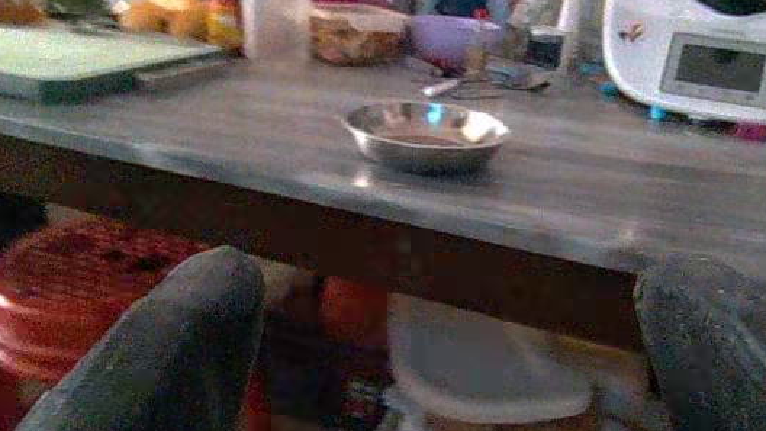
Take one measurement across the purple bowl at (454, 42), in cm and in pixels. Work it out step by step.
Real size ≈ 6.9 cm
Opposite edges: (452, 67), (457, 18)
Size in the image = √((457 − 452)² + (67 − 18)²) = 49 px
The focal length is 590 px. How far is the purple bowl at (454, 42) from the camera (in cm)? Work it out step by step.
Depth = focal length × real size ÷ size in the image = 590 × 6.9 ÷ 49 = 83.1 cm
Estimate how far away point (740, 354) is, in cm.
7.0
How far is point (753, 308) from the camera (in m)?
0.075
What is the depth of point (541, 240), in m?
0.370
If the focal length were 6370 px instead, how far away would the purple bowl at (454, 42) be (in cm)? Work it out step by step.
Depth = focal length × real size ÷ size in the image = 6370 × 6.9 ÷ 49 = 897.0 cm
